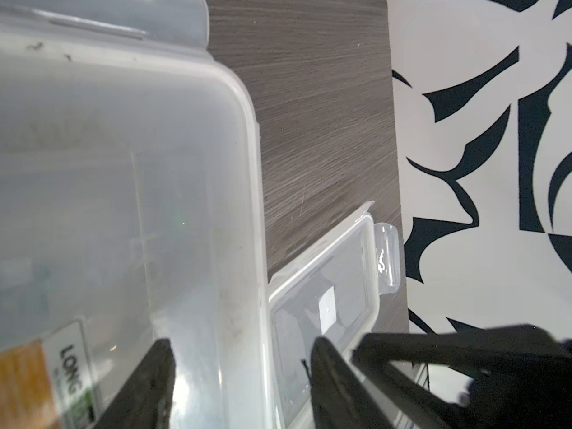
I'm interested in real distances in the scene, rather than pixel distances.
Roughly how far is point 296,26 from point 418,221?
0.389 meters

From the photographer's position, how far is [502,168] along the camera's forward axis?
0.461 metres

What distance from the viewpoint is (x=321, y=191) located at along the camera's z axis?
313 mm

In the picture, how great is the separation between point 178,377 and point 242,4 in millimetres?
246

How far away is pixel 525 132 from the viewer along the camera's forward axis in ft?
1.420

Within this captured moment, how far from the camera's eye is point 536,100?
41.5cm

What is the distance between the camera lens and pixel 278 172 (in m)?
0.258

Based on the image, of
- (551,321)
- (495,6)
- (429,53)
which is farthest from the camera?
(551,321)

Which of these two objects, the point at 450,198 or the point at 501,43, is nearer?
the point at 501,43

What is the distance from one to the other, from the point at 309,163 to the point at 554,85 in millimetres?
323

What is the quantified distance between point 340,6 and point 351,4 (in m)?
0.028

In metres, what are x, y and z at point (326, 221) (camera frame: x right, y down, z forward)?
(0.039, 0.006, 0.325)

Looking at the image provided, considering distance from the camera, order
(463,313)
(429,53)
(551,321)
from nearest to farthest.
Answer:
(429,53) → (551,321) → (463,313)

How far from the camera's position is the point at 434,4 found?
16.94 inches

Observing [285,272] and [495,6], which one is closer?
[285,272]

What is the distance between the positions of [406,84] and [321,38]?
241mm

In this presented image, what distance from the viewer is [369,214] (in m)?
0.388

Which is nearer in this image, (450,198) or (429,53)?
(429,53)

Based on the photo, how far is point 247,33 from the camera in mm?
217

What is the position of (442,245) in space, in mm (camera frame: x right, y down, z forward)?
(244, 44, 543)

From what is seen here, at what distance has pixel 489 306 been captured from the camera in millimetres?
538

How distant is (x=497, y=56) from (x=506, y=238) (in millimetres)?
233

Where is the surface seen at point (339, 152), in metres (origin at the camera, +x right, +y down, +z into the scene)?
(0.055, -0.064, 0.337)
